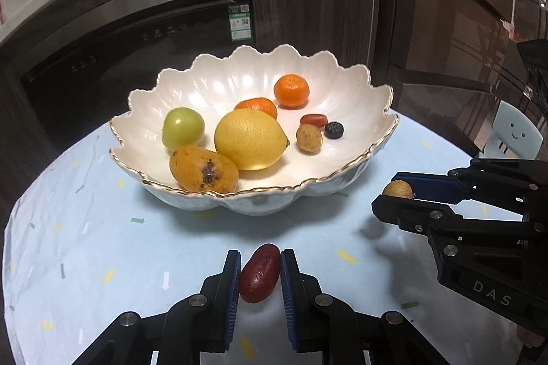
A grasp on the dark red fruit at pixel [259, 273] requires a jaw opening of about 1.8 centimeters.
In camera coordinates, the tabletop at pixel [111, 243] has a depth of 17.8 centimeters.
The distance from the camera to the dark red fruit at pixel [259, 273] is 11.0 centimeters.
